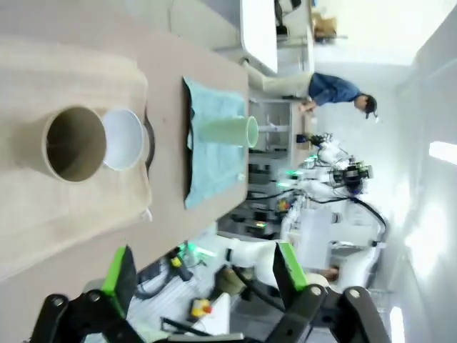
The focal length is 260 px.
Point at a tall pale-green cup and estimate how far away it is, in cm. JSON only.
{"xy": [238, 131], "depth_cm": 69.6}
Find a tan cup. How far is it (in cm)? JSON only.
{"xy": [64, 144], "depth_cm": 31.2}
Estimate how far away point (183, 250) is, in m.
1.01
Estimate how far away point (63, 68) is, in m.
0.36
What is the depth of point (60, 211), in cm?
38.5
